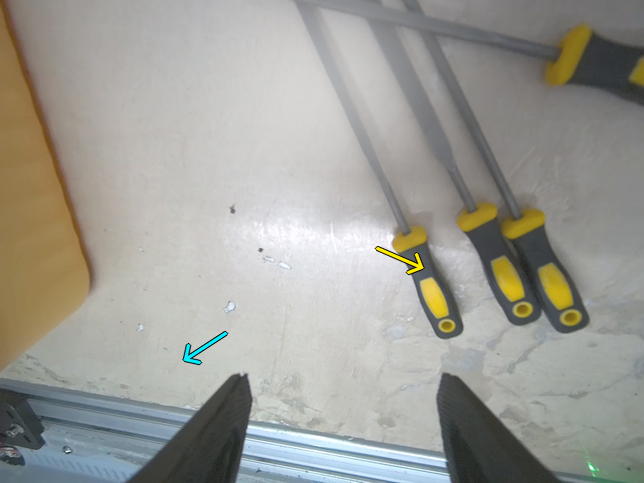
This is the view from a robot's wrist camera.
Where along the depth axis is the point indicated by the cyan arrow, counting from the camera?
21.6 cm.
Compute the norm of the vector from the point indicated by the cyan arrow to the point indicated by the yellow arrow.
18.9 cm.
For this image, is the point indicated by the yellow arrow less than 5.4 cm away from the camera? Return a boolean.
False
